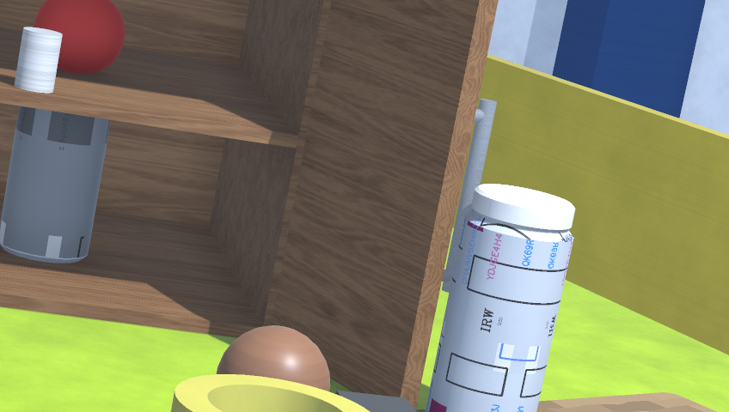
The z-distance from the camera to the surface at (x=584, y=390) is 1.45 meters.
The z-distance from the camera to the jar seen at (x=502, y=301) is 1.25 meters.
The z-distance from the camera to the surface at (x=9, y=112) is 1.66 meters.
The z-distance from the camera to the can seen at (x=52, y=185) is 1.47 meters.
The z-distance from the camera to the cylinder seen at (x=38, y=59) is 1.36 meters.
